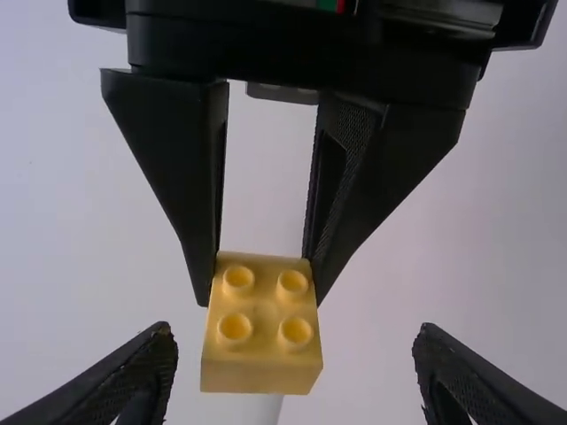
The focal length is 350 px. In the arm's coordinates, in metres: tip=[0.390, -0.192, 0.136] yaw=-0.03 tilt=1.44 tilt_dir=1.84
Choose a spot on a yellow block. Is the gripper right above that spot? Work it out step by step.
Yellow block: at (261, 322)
Where the gripper would land: (292, 341)
Gap right in the picture ≈ 0.002 m
Gap up in the picture ≈ 0.002 m
Picture right, in the arm's axes = (cos(yaw), sin(yaw)) = (cos(-0.03), sin(-0.03)) = (1.000, -0.030)
Picture up, in the arm's axes = (-sin(yaw), cos(yaw)) = (0.030, 1.000)
Move = gap right * picture right + gap up * picture up = 0.002 * (1.000, -0.030) + 0.002 * (0.030, 1.000) = (0.002, 0.002) m
Target = tip + move = (0.390, -0.192) + (0.002, 0.002) = (0.392, -0.190) m
Length of the move = sqrt(0.002^2 + 0.002^2) = 0.003 m
Lined up (within 0.02 m)? 0.003 < 0.02, so yes
